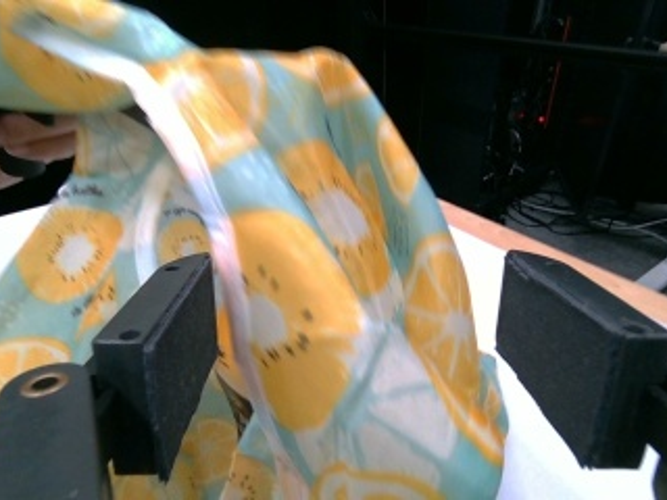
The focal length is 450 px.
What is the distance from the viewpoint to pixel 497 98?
5.415 ft

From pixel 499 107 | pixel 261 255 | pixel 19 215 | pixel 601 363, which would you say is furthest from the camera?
pixel 499 107

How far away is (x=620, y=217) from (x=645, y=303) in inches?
64.55

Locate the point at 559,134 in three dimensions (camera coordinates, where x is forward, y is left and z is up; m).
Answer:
(1.918, -0.946, 0.485)

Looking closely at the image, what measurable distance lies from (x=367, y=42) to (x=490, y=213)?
0.818 metres

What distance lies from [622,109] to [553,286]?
5.272 feet

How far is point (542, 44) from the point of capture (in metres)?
1.055

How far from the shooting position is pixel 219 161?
3.86 inches

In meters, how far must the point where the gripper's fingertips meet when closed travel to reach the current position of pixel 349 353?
0.026

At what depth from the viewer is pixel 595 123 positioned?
156.2 centimetres

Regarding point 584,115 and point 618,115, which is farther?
point 584,115

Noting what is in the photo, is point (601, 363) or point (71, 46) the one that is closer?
point (601, 363)

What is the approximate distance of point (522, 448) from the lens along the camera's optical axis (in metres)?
0.293

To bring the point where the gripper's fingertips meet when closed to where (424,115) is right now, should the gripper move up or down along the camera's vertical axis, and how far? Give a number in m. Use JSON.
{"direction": "up", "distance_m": 0.494}

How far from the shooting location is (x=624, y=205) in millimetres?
1876

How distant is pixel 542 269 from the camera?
0.092 m

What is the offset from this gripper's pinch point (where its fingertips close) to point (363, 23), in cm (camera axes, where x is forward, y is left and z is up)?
(130.8, -8.9, 71.9)

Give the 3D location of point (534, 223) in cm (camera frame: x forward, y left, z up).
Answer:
(182.9, -80.2, 10.4)

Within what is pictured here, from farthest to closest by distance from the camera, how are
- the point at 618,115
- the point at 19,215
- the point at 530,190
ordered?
the point at 530,190, the point at 618,115, the point at 19,215

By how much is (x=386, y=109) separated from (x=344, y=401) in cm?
158.7

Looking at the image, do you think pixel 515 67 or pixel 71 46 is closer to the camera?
pixel 71 46

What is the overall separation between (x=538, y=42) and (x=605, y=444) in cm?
119.4

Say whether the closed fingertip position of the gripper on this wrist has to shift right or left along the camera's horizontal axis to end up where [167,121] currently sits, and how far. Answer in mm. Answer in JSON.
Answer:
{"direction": "left", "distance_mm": 51}

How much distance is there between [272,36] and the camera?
4.446ft

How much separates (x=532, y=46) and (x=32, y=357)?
46.99 inches

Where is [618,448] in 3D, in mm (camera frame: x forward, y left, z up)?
(73, -45, -32)

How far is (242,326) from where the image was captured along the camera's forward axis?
95mm
